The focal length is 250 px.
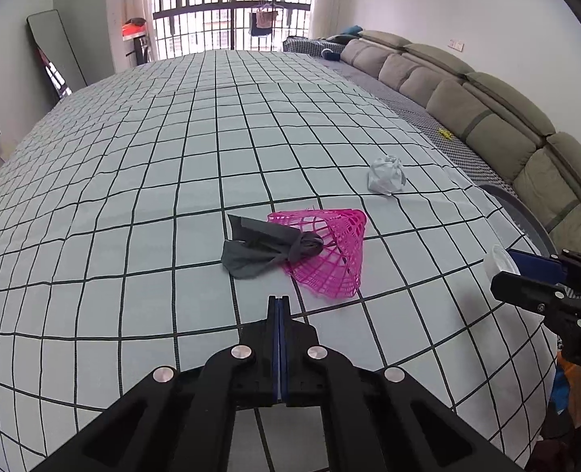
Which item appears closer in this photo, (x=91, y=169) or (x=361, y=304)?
(x=361, y=304)

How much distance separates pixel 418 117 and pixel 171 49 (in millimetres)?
3444

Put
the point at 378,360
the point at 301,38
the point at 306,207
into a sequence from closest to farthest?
1. the point at 378,360
2. the point at 306,207
3. the point at 301,38

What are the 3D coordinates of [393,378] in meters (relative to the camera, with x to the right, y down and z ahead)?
(0.032, 0.043, 0.062)

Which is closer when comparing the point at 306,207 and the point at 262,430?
the point at 262,430

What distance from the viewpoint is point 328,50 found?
2.11 m

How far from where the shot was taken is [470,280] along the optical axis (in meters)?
0.17

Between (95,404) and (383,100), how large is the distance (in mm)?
1688

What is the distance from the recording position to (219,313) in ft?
0.45

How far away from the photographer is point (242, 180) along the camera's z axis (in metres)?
0.22

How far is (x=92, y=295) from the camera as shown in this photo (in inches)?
5.10

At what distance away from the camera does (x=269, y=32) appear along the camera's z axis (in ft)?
7.95

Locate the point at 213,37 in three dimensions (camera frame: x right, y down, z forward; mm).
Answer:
(-1078, -2936, 2645)

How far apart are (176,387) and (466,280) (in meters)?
0.21

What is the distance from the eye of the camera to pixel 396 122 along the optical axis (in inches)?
14.03

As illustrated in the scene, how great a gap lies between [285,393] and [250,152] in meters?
0.23

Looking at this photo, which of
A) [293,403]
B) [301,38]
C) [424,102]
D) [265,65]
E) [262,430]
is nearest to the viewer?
[293,403]

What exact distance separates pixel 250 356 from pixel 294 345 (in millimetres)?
17

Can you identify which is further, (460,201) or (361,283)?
(460,201)

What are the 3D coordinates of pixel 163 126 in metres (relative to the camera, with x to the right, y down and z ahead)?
(-0.172, -0.152, 0.285)

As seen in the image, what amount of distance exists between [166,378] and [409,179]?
0.907 feet

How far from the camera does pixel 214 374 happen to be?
63 millimetres

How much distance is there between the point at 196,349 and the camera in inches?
4.80
